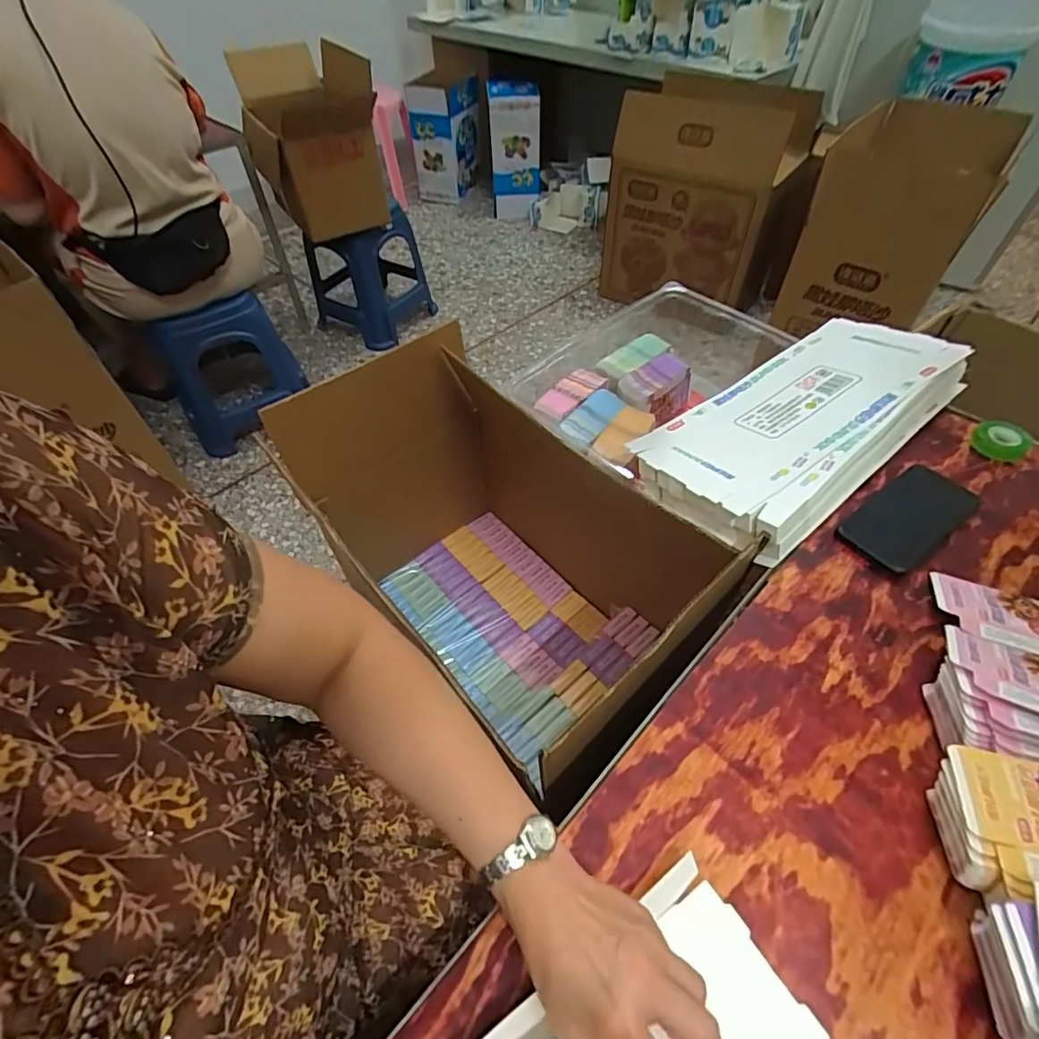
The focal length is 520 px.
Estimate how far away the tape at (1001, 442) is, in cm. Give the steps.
Edge pixels: (969, 442), (1033, 443)
Physical size across the view ≈ 7.9 cm
Size in pixels = sqrt((1033 - 969)^2 + (443 - 442)^2) = 64 px
Depth = focal length * physical size / size in pixels = 520 * 7.9 / 64 = 64.2 cm
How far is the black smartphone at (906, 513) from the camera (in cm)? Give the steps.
Edge pixels: (865, 558), (947, 478)
Physical size across the view ≈ 12.8 cm
Size in pixels = sqrt((947 - 865)^2 + (558 - 478)^2) = 115 px
Depth = focal length * physical size / size in pixels = 520 * 12.8 / 115 = 57.9 cm
